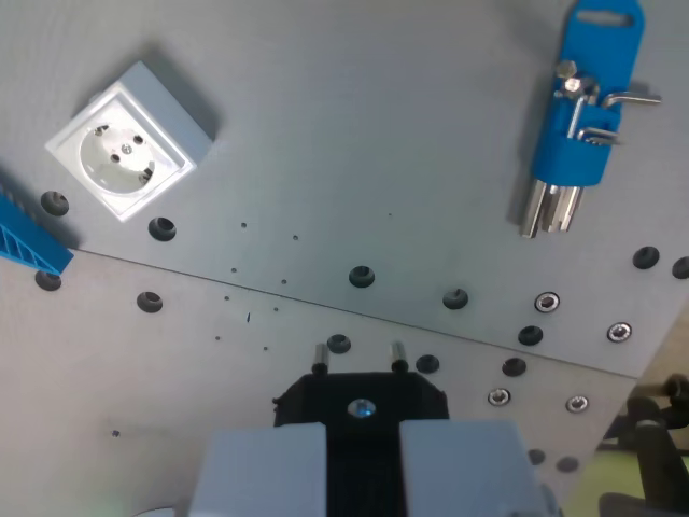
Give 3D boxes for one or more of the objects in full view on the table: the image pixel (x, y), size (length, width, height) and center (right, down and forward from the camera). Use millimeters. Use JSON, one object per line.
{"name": "white power socket", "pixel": [134, 141], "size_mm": [62, 59, 51], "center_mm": [-122, -68, 388]}

